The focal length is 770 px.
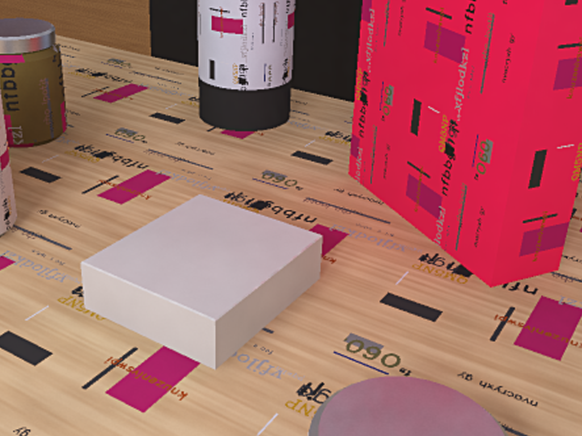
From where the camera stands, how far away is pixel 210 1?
25.81 inches

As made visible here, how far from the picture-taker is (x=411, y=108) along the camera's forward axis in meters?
0.527

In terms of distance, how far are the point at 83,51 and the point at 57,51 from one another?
0.925 feet

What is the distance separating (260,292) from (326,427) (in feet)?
0.376

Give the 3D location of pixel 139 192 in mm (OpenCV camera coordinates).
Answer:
(-116, -20, 582)

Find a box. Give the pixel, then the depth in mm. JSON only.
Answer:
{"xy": [202, 277], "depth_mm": 421}

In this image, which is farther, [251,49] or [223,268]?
[251,49]

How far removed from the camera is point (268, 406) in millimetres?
381

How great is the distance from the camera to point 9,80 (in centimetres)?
61.2

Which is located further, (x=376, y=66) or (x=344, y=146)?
(x=344, y=146)

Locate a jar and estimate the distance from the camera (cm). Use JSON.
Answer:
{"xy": [25, 76], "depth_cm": 61.5}

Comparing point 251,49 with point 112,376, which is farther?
point 251,49

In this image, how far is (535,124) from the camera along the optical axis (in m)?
0.438

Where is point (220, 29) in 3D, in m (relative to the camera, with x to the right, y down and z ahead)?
(-0.062, -0.164, 0.661)

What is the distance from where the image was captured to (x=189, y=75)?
0.841 metres

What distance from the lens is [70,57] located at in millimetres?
886

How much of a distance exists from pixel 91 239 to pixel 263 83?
0.242 m

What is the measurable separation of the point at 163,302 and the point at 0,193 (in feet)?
0.547

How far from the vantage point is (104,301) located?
0.432 meters
